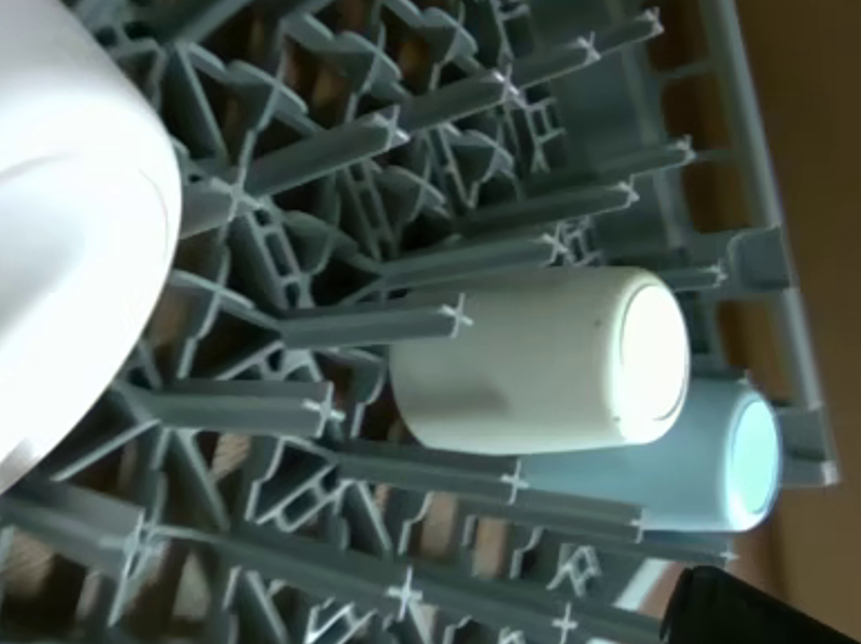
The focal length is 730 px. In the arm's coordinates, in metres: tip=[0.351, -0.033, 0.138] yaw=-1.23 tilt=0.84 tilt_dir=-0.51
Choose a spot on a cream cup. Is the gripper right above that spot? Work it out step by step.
Cream cup: at (537, 390)
Where the gripper would land: (130, 535)
Offset right in the image ≈ 0.142 m
Offset up in the image ≈ 0.029 m
Image right, in the arm's axes = (cos(yaw), sin(yaw)) = (cos(-1.23), sin(-1.23)) = (0.334, -0.942)
Image up, in the arm's axes = (-sin(yaw), cos(yaw)) = (0.942, 0.334)
Move = offset right × image right + offset up × image up = 0.142 × (0.334, -0.942) + 0.029 × (0.942, 0.334) = (0.075, -0.124) m
Goal = tip + move = (0.351, -0.033) + (0.075, -0.124) = (0.426, -0.157) m
Distance to move = √(0.075² + (-0.124)²) = 0.145 m
Lined up (within 0.02 m)? 0.145 ≥ 0.02, so no
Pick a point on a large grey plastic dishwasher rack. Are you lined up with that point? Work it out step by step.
Large grey plastic dishwasher rack: at (358, 497)
Where the gripper would land: (130, 535)
Offset right in the image ≈ 0.125 m
Offset up in the image ≈ -0.010 m (as if seen from straight overhead; perspective puts the point's pixel above the landing spot)
Image right, in the arm's axes = (cos(yaw), sin(yaw)) = (cos(-1.23), sin(-1.23)) = (0.334, -0.942)
Image up, in the arm's axes = (-sin(yaw), cos(yaw)) = (0.942, 0.334)
Move = offset right × image right + offset up × image up = 0.125 × (0.334, -0.942) + (-0.010) × (0.942, 0.334) = (0.032, -0.121) m
Goal = tip + move = (0.351, -0.033) + (0.032, -0.121) = (0.383, -0.154) m
Distance to move = √(0.032² + (-0.121)²) = 0.125 m
Lined up (within 0.02 m)? 0.125 ≥ 0.02, so no
